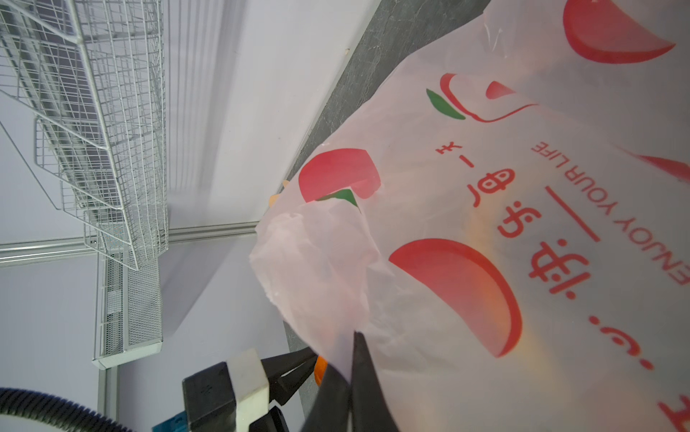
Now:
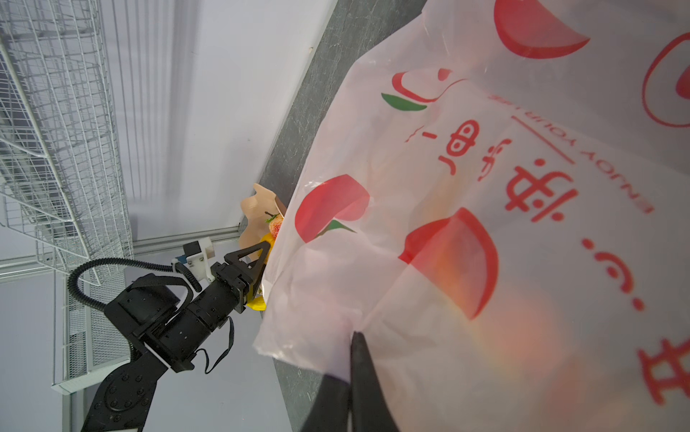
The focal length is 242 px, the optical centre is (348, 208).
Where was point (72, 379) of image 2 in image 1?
[109, 356]
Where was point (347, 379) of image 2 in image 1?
on the gripper
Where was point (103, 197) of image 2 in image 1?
[149, 188]
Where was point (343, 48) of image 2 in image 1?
[383, 50]
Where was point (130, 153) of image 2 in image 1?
[170, 147]
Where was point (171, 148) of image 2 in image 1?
[207, 144]
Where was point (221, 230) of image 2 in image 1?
[246, 223]
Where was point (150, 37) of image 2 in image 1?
[198, 37]
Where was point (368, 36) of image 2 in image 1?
[411, 39]
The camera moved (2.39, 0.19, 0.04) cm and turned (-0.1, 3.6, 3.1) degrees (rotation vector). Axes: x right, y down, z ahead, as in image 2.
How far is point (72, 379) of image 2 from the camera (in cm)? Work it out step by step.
In image 1: (109, 356)
Lens distortion: small, but non-square pixels can throw off triangulation
Depth by eye: about 44.7 cm
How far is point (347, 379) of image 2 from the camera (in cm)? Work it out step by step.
In image 1: it moves with the camera, so can't triangulate
Depth by eye: about 7.0 cm
